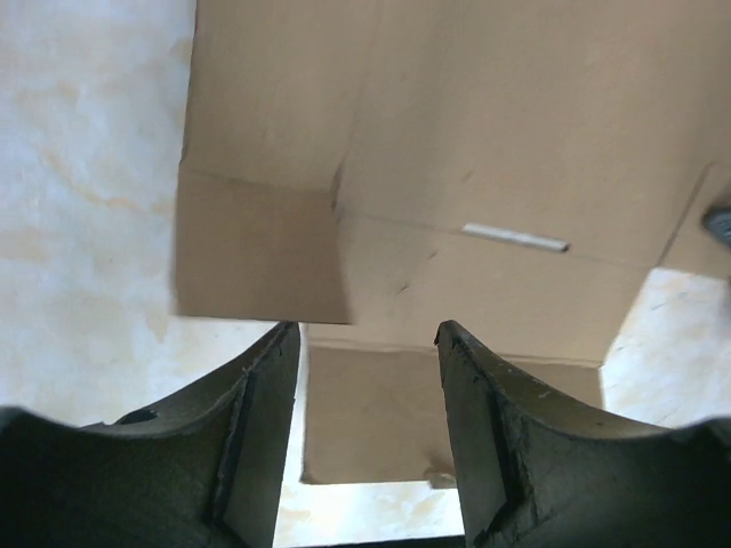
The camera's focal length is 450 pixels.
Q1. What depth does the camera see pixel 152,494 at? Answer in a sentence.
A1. The depth is 5.5 centimeters.

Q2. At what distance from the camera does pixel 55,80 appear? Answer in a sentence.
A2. Pixel 55,80 sits about 14.2 centimeters away.

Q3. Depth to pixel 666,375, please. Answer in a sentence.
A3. It's roughly 28.1 centimeters from the lens.

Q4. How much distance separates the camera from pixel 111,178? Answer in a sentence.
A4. It's roughly 15.7 centimeters from the lens.

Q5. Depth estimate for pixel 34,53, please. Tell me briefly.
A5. Maybe 13.8 centimeters.

